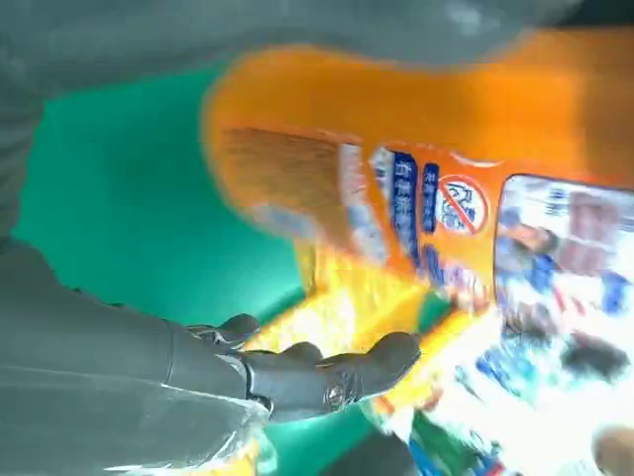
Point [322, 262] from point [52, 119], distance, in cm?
approx. 24.1 cm
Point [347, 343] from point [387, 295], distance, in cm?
approx. 7.5 cm
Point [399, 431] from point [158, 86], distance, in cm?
approx. 72.0 cm
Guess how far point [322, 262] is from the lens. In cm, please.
approx. 38.6 cm
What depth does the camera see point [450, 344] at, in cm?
approx. 58.4 cm
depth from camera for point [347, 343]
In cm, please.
approx. 50.7 cm
